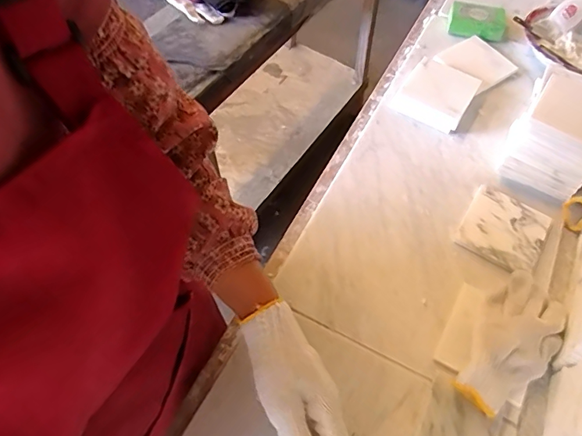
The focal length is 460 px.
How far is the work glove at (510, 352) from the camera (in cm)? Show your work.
Opposite edges: (557, 302), (465, 397)
Actual size ≈ 14.6 cm
Size in pixels = √((557 - 465)² + (397 - 302)²) = 132 px
Distance from the camera = focal length × actual size / size in pixels = 460 × 14.6 / 132 = 50.9 cm
